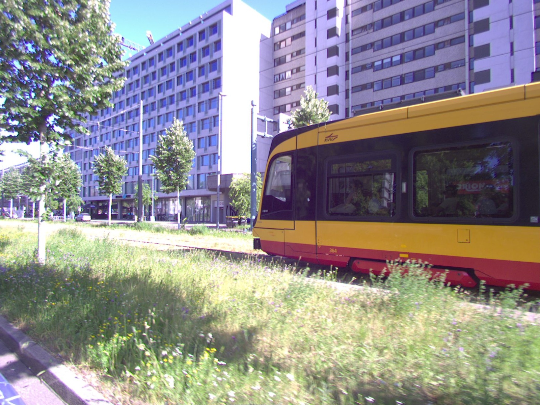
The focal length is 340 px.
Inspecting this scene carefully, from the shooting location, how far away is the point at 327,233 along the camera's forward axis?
709cm

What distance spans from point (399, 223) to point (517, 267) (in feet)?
5.81

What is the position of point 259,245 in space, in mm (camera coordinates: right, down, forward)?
(-266, 1027, 8270)

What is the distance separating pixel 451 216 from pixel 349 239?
1850 millimetres

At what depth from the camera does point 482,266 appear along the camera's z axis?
5.44 m

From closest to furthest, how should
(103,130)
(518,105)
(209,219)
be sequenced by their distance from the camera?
(518,105) < (209,219) < (103,130)

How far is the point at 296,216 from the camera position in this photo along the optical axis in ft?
24.7

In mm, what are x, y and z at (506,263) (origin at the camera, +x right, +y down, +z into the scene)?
(3559, 899, 5273)

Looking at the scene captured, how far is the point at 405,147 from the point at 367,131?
80cm

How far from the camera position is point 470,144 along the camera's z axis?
562 cm

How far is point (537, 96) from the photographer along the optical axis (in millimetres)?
5149

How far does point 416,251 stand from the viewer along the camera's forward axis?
237 inches

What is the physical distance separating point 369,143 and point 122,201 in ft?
242

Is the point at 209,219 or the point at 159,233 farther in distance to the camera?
the point at 209,219

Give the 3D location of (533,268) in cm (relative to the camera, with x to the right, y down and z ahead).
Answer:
(380, 93, 509)

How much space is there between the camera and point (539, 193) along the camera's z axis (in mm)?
5015

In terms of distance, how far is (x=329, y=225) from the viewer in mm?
7052

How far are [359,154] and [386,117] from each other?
823 mm

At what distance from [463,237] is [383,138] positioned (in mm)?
2191

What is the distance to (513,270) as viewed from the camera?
5.22 metres

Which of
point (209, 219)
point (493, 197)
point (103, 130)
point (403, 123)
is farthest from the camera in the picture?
point (103, 130)

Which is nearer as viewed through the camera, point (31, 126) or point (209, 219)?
point (31, 126)

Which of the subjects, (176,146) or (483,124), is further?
(176,146)
